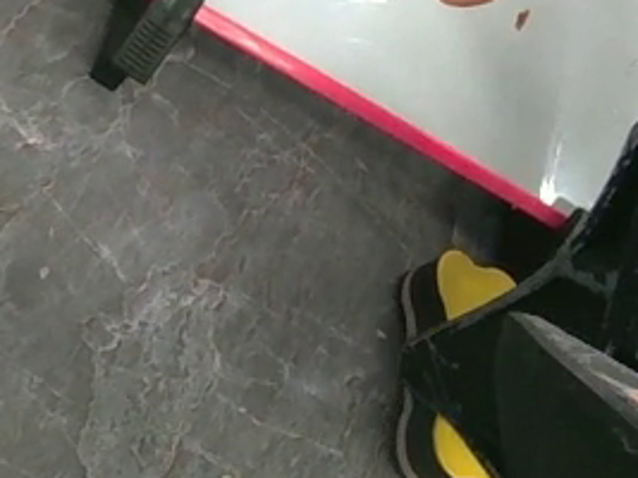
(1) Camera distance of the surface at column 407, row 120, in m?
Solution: 0.325 metres
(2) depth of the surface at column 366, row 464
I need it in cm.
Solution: 30.4 centimetres
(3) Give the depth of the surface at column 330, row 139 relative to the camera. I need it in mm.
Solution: 343 millimetres
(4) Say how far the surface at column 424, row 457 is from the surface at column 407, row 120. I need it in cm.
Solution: 10.2 centimetres
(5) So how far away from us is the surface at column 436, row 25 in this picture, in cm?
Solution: 31.9 centimetres
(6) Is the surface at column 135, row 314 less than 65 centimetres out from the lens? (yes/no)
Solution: yes
